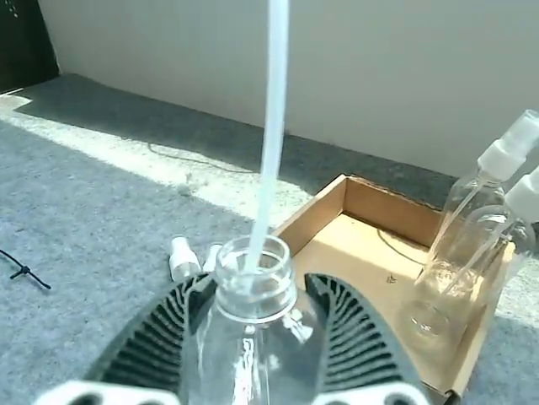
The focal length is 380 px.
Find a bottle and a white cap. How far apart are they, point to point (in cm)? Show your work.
Bottle: at (255, 343), depth ~ 10.4 cm
White cap: at (504, 156), depth ~ 23.7 cm
Gap across the image ~ 16.1 cm
Depth gap = 23.7 - 10.4 = 13.3 cm
Distance = sqrt(gap across the image**2 + depth gap**2) = sqrt(16.1**2 + 13.3**2) = 20.9 cm
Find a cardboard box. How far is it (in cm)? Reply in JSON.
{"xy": [362, 234], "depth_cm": 35.4}
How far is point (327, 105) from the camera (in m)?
0.470
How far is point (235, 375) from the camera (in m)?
0.101
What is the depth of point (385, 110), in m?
0.438
